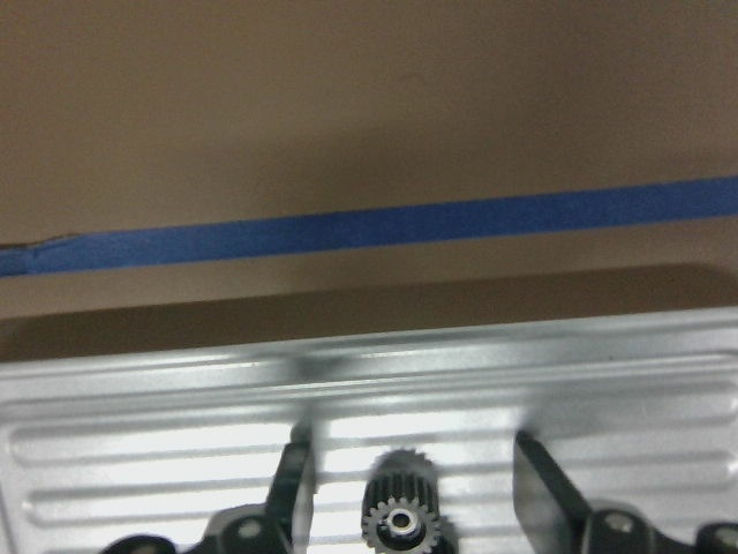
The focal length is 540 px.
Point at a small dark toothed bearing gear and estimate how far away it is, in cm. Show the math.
Position in the image: (400, 518)
Edges: (363, 502), (437, 502)
Size in pixels = 437 - 363 = 74 px
Physical size ≈ 2.0 cm
Distance from the camera = focal length · physical size / size in pixels = 540 · 2.0 / 74 = 14.6 cm
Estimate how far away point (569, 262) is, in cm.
14.2
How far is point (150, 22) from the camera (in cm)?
13.6
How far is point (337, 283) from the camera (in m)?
0.147
